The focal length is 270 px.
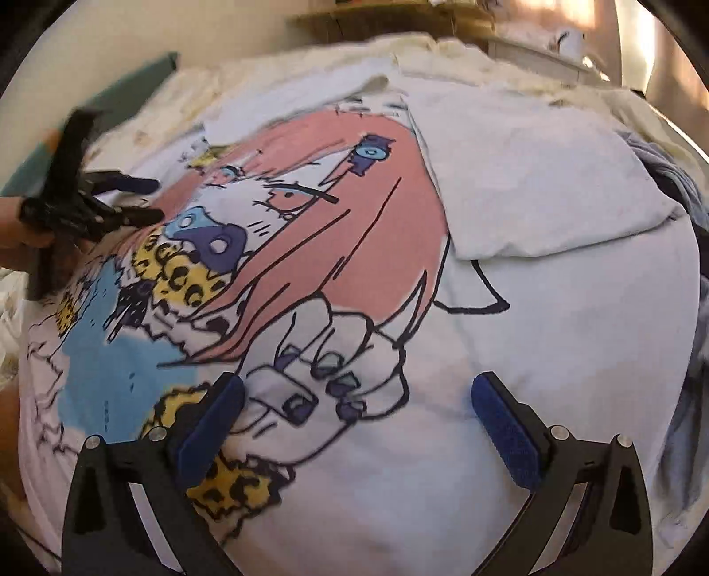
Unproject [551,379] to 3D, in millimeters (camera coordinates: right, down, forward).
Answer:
(86, 36, 91)

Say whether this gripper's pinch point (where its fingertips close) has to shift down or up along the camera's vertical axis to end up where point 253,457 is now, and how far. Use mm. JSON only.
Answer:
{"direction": "down", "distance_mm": 28}

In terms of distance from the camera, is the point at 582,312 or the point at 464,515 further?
the point at 582,312

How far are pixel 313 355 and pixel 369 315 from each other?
0.098ft

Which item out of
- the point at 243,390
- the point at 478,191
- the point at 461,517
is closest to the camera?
the point at 461,517

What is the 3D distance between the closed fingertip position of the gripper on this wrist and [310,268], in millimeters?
55

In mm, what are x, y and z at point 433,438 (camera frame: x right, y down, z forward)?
(30, 54, 89)

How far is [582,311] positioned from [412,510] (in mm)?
121

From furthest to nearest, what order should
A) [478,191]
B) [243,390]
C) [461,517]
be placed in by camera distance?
[478,191], [243,390], [461,517]

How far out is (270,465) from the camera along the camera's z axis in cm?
8.8

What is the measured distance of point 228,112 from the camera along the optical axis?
338 millimetres

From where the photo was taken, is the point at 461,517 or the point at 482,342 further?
the point at 482,342

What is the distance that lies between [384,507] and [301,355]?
0.235ft

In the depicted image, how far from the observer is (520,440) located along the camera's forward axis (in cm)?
6.3

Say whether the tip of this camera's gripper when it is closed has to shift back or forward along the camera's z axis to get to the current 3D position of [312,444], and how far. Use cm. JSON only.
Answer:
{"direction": "back", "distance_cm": 3.6}

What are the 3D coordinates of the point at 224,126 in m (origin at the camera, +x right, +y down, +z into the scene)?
(-0.184, -0.244, 0.306)

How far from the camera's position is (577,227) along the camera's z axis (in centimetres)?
12.2

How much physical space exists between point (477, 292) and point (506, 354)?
32 mm

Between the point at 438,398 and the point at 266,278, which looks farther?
the point at 266,278

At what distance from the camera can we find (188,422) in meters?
0.069

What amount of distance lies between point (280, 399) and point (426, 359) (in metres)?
0.062

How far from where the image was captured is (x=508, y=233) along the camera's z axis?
13.0 cm

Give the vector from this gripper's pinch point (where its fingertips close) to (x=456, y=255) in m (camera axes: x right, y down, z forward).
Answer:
(0.051, -0.057, 0.000)

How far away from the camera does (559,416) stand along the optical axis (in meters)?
0.082

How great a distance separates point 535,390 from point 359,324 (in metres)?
0.083

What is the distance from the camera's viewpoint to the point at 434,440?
8.9 centimetres

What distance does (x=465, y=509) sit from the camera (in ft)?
0.234
